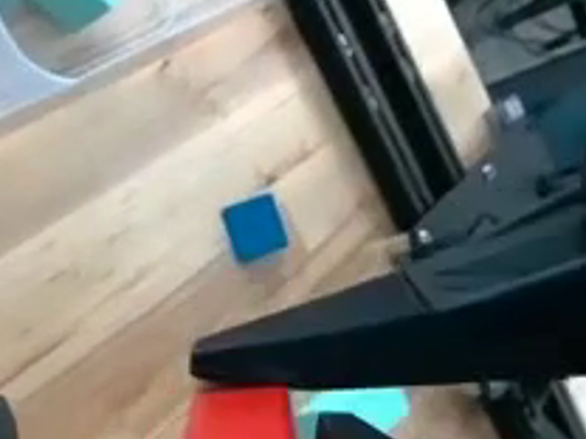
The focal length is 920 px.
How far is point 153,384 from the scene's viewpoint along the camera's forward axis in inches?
16.40

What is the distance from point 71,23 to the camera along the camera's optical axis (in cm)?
42.4

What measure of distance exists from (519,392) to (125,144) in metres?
0.319

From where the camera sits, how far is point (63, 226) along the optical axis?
40.3 cm

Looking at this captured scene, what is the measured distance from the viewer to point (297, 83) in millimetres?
559

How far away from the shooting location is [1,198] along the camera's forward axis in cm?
38.2

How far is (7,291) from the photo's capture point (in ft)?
1.220

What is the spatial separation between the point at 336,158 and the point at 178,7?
13.9 centimetres

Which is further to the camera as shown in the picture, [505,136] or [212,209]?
[505,136]

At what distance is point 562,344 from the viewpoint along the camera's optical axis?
0.141 m

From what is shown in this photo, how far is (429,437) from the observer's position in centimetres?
56.7

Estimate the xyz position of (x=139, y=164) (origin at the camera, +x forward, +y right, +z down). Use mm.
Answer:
(448, -76, -27)

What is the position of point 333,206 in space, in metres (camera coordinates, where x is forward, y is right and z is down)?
(0.553, 0.022, -0.007)

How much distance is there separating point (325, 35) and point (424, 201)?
0.122 meters

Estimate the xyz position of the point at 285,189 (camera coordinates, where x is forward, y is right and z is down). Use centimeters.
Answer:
(52.4, -0.6, -1.6)

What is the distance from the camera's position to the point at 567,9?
2814 millimetres

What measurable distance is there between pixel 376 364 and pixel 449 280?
0.019 metres

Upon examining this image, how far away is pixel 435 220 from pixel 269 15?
0.162 metres

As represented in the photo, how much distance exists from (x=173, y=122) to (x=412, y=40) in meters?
0.251
